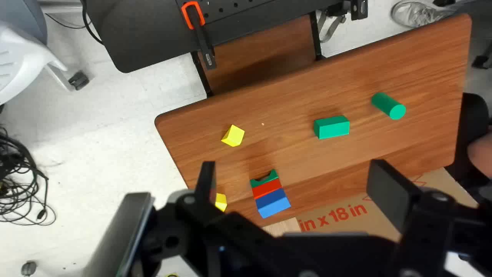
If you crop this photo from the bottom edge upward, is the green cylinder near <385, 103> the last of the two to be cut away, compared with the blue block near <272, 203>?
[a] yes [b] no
[a] yes
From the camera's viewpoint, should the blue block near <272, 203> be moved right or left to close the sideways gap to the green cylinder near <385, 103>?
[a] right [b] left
[a] right
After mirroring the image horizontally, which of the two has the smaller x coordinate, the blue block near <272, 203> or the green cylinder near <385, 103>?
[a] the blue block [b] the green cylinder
[b] the green cylinder
